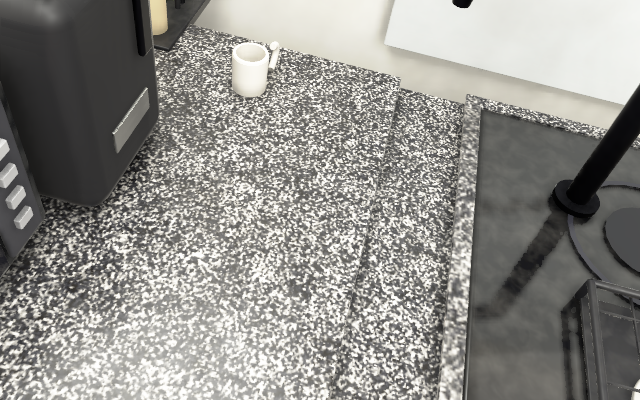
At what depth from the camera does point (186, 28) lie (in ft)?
4.934

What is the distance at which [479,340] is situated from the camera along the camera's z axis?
1.023m

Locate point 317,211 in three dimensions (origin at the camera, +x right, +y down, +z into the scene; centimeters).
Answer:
(-0.5, 2.3, 116.0)

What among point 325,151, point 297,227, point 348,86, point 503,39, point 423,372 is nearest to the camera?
point 423,372

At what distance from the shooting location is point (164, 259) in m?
1.037

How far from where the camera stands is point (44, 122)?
91.1 cm

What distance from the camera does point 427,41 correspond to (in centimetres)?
162.9

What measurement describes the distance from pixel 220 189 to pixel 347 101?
1.366ft

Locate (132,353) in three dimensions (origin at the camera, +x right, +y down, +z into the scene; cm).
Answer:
(-29.5, 24.2, 91.5)

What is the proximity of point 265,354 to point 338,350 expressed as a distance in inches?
4.79

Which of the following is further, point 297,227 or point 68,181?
point 297,227

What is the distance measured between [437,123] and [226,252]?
0.660 meters

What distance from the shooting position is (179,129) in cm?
125.8

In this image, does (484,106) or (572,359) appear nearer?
(572,359)

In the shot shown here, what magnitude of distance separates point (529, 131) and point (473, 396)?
0.733m

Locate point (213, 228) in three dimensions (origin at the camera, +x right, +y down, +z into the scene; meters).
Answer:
(-0.201, 0.054, 1.097)

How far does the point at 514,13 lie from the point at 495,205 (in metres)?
0.580

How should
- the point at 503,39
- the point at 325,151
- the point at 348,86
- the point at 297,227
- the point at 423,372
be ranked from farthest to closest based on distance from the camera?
the point at 503,39 > the point at 348,86 > the point at 325,151 > the point at 297,227 > the point at 423,372

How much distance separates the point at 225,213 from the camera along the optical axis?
112.4cm

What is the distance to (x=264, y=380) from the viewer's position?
3.006 ft

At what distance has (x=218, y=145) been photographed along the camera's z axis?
1242 mm

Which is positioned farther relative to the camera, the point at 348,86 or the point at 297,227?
the point at 348,86

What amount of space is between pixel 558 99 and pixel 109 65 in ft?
4.338
